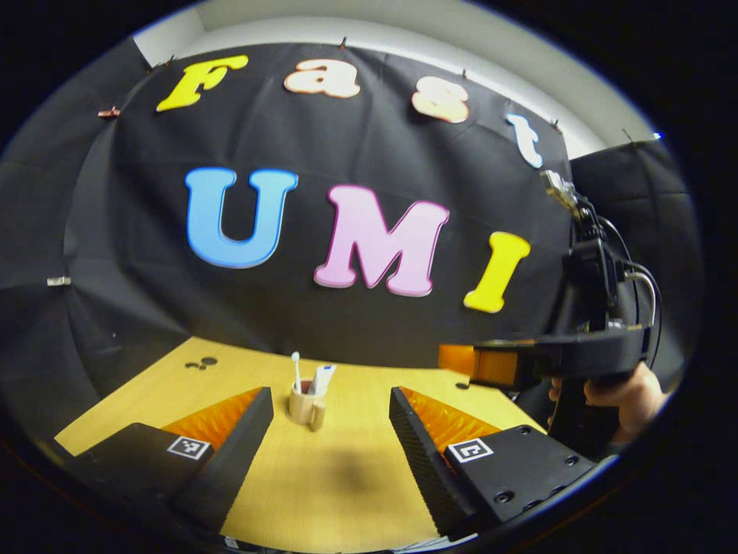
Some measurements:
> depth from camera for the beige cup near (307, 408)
45.6 cm.
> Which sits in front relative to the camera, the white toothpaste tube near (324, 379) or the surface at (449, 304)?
The white toothpaste tube near (324, 379).
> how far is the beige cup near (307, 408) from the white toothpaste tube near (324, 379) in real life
8.7 cm.
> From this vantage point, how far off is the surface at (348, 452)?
38.4 cm.
